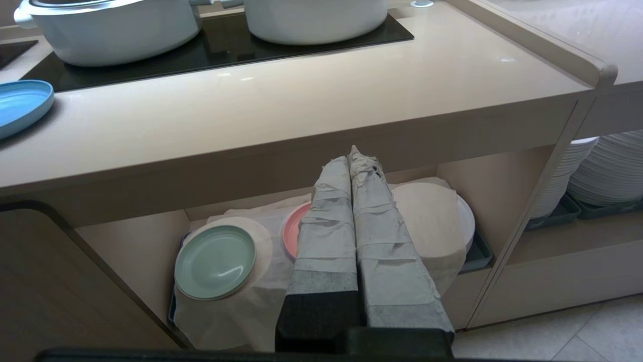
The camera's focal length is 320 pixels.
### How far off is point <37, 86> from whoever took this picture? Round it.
55 cm.

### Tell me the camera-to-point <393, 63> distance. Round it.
55 cm.

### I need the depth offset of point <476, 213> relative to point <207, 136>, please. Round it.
38 cm.

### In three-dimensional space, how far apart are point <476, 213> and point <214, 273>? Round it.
65 cm.

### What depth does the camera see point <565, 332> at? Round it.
104 cm.

